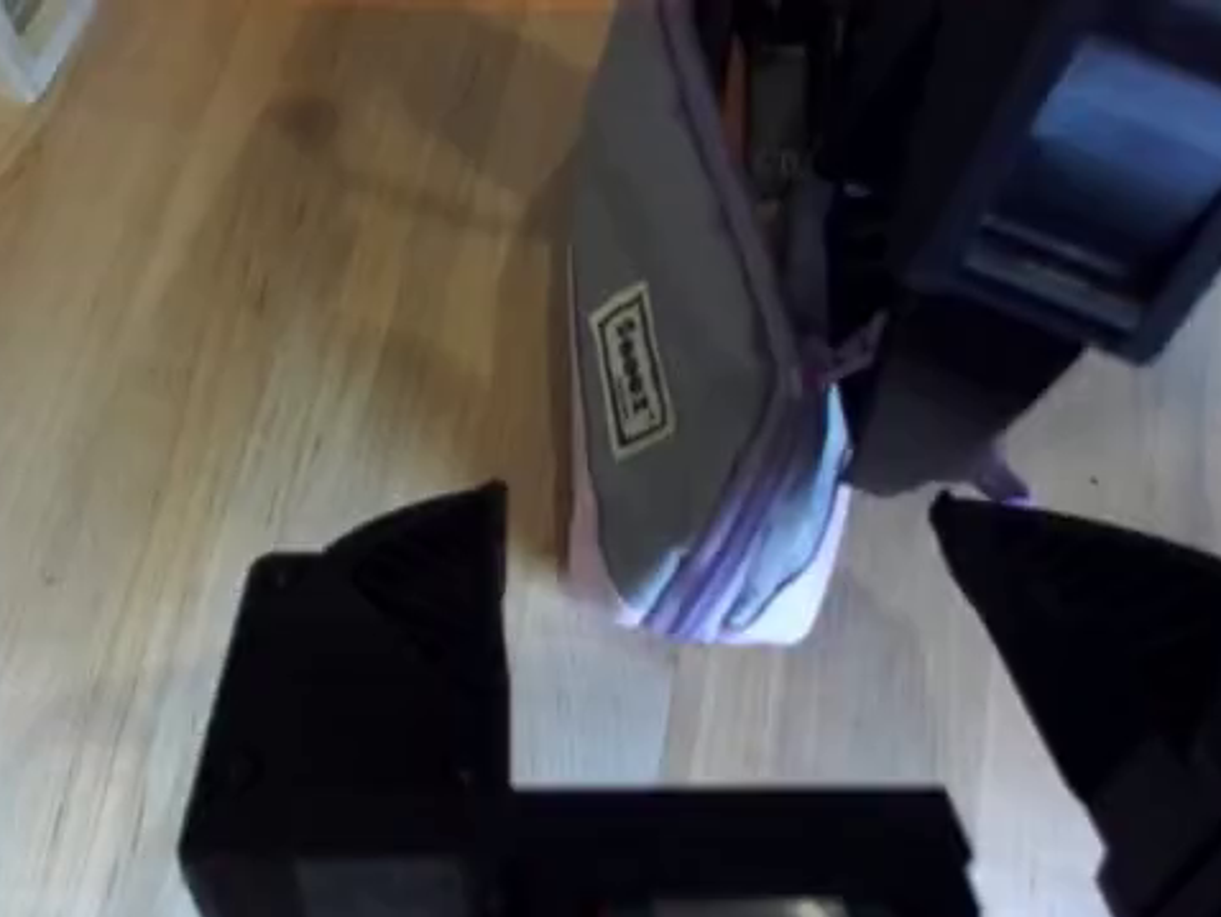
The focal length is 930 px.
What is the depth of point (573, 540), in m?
0.277
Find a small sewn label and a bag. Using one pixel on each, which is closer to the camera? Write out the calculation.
Small sewn label: pixel (621, 320), depth ≈ 24.7 cm
Bag: pixel (711, 499), depth ≈ 22.2 cm
Compare the depths: 22.2 < 24.7
Answer: bag
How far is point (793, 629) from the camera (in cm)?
26.5
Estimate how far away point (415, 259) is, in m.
0.301
